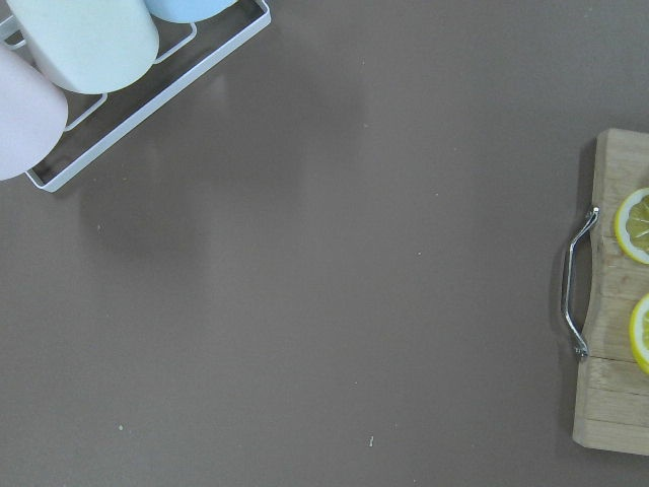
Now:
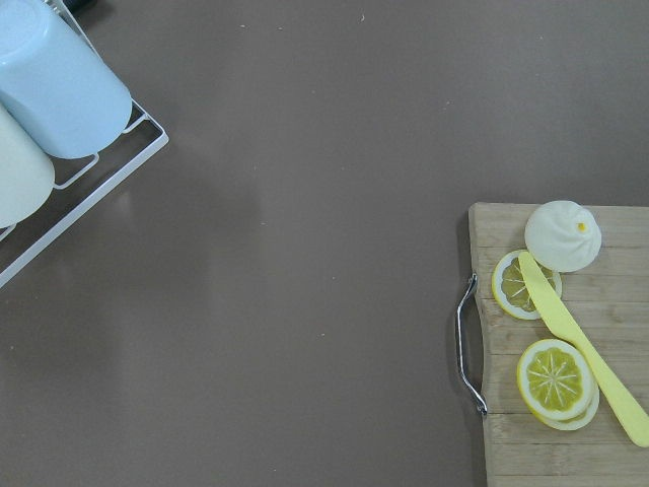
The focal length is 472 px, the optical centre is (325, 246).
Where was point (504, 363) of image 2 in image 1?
[615, 307]
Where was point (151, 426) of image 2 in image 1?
[235, 322]
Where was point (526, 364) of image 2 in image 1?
[642, 312]
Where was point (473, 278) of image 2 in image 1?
[593, 212]
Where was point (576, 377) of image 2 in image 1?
out of view
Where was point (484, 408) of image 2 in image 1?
[585, 350]
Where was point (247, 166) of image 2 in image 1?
[355, 60]
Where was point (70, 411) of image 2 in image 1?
[155, 297]
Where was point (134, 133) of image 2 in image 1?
[234, 9]
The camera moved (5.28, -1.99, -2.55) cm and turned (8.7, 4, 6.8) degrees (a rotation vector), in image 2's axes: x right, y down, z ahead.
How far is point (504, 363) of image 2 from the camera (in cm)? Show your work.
In image 1: (615, 307)
Lens distortion: small
Corrected for the turn = (615, 307) rotated by (-8.7, -4, -6.8) degrees = (587, 345)
Parallax in x = 587 - 504 = 83 px
Pixels from centre = 587 - 325 = 262 px
Depth = (focal length * move right - pixels from centre * move ahead) / parallax = (472 * 5.28 - 262 * (-2.55)) / 83 = (2492.16 - (-668.1)) / 83 = 3160.26 / 83 = 38.1 cm
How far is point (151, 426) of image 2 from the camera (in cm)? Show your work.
In image 1: (235, 322)
Lens distortion: small
Corrected for the turn = (235, 322) rotated by (-8.7, -4, -6.8) degrees = (211, 413)
Parallax in x = 211 - 151 = 60 px
Pixels from centre = 211 - 325 = -114 px
Depth = (focal length * move right - pixels from centre * move ahead) / parallax = (472 * 5.28 - (-114) * (-2.55)) / 60 = (2492.16 - 290.7) / 60 = 2201.46 / 60 = 36.7 cm
